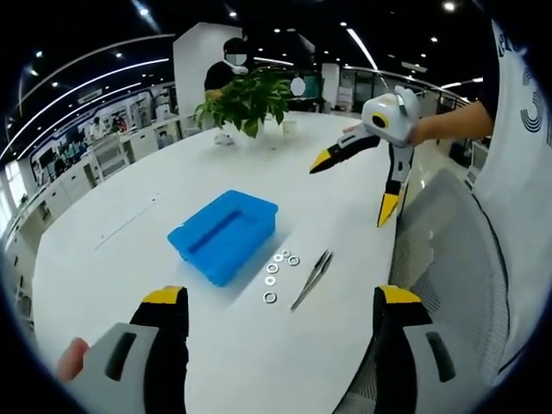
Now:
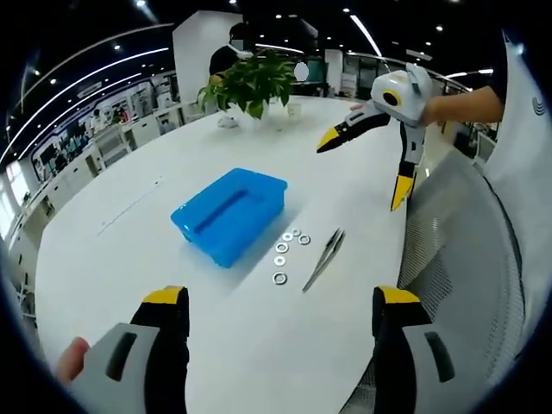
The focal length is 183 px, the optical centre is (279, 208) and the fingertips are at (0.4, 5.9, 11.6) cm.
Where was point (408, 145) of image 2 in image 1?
[395, 165]
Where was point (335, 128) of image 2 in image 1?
[328, 149]
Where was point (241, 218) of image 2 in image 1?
[235, 239]
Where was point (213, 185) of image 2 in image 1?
[208, 206]
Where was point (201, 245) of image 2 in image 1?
[196, 264]
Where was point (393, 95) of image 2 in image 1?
[381, 118]
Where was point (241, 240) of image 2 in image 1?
[234, 260]
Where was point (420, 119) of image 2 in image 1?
[407, 139]
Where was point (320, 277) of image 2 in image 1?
[308, 296]
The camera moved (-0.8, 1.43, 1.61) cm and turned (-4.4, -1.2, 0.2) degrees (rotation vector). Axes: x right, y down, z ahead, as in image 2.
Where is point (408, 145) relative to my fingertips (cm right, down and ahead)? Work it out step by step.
Match in image 1: (395, 165)
Lens distortion: too large to triangulate
Depth by eye ~ 19.4 cm
Right of the camera ~ 17.7 cm
Down from the camera ~ -8.7 cm
From the fingertips = (right, down, depth) - fingertips = (17.7, -8.7, 19.4) - (0.4, 5.9, 11.6) = (17.3, -14.6, 7.8) cm
Between the fingers? no
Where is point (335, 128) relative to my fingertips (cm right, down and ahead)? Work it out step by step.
Match in image 1: (328, 149)
Lens distortion: small
With the camera's turn undone = (328, 149) rotated by (4.4, 1.2, -0.2) degrees = (333, 132)
Disparity in y = 132 - 128 = 4 px, too small to triangulate
Depth by eye ~ 26.7 cm
Right of the camera ~ 9.2 cm
Down from the camera ~ -13.1 cm
From the fingertips = (right, down, depth) - fingertips = (9.2, -13.1, 26.7) - (0.4, 5.9, 11.6) = (8.8, -19.0, 15.1) cm
Between the fingers? no
